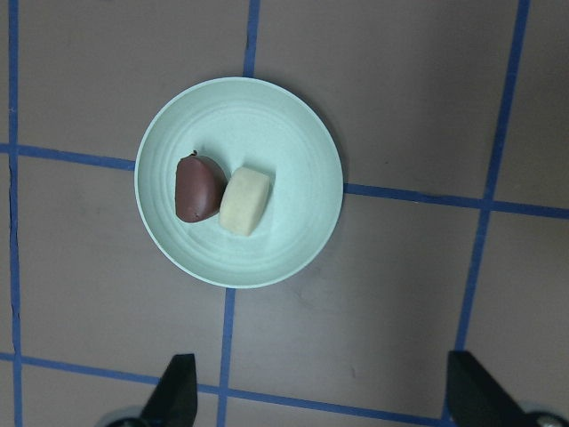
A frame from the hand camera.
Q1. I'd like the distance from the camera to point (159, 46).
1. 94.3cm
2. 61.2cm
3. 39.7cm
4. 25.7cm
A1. 3

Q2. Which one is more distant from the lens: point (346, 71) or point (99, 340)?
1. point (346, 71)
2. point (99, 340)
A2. 2

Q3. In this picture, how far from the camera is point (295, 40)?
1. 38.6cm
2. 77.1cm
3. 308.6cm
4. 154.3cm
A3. 1

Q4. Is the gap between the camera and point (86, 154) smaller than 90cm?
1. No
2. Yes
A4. 2

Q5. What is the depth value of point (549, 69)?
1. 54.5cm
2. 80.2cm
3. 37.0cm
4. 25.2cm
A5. 3

